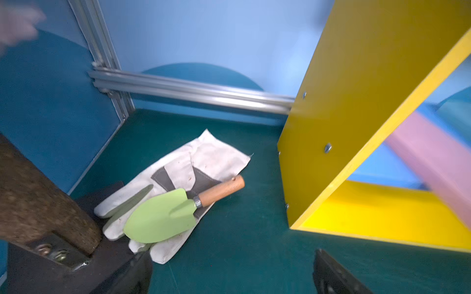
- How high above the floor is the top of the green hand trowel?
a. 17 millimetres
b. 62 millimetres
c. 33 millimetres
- c
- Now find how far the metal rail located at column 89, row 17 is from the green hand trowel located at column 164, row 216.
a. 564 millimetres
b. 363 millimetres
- b
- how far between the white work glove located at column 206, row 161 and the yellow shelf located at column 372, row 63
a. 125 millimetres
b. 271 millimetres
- b
